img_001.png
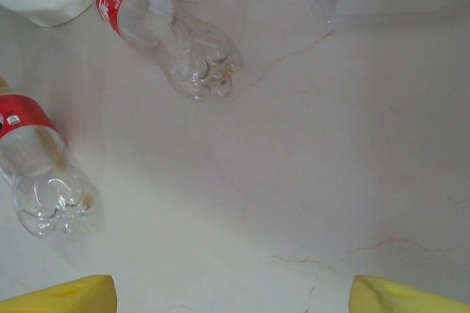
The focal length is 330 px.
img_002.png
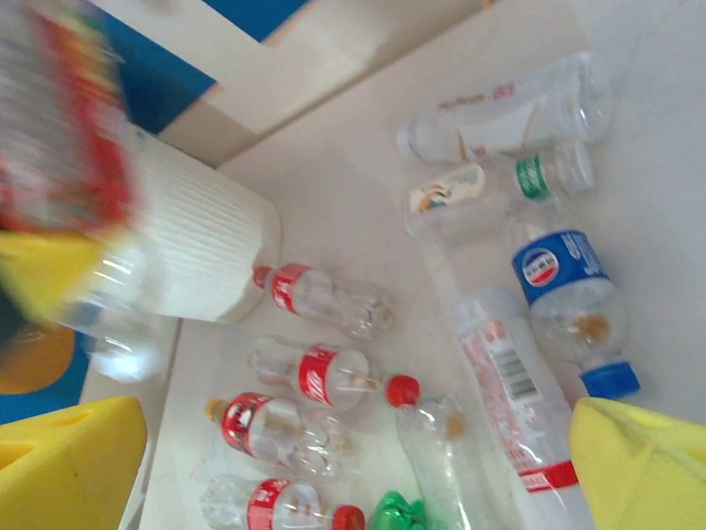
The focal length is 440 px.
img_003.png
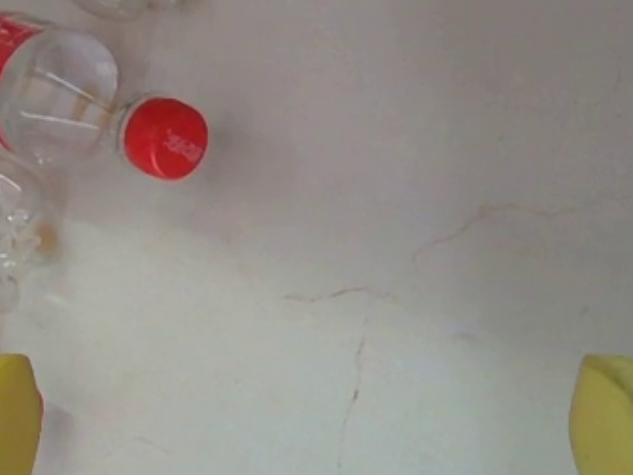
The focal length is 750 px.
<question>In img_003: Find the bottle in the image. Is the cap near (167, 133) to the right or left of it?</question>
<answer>right</answer>
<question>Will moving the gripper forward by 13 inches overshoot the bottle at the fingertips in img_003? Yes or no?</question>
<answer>yes</answer>
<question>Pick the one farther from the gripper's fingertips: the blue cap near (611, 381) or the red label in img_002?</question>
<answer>the red label</answer>
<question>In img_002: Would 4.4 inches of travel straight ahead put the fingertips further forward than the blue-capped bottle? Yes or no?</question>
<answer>no</answer>
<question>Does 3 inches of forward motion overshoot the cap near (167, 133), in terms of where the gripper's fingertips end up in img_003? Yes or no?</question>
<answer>no</answer>
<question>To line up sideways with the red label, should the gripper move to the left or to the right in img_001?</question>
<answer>left</answer>
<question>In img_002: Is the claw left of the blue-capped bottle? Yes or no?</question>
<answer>yes</answer>
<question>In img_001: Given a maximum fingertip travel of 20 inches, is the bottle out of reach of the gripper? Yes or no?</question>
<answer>no</answer>
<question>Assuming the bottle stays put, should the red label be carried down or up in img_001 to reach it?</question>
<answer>down</answer>
